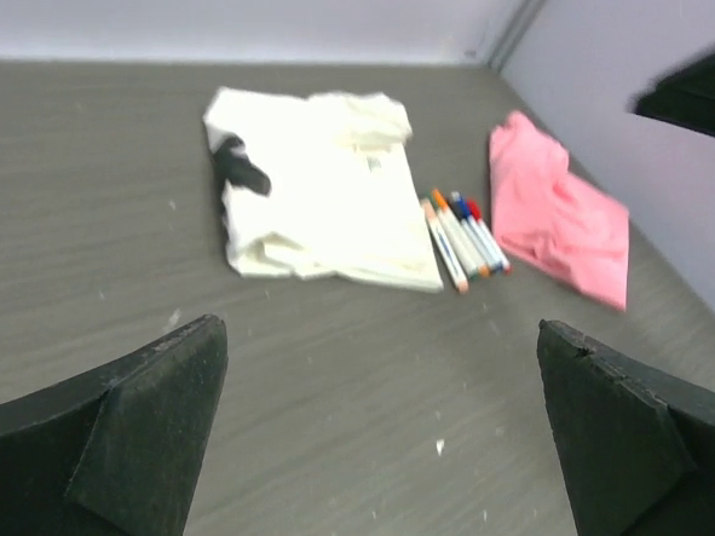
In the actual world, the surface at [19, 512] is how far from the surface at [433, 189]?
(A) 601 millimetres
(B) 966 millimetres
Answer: (A)
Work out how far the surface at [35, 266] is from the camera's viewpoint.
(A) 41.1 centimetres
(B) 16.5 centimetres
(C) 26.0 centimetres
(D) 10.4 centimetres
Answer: (A)
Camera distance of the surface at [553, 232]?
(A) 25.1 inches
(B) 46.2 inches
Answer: (A)
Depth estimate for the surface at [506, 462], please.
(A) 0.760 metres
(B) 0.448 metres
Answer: (B)
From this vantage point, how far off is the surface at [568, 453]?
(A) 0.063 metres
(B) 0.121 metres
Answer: (B)
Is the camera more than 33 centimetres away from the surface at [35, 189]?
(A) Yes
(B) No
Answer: (A)
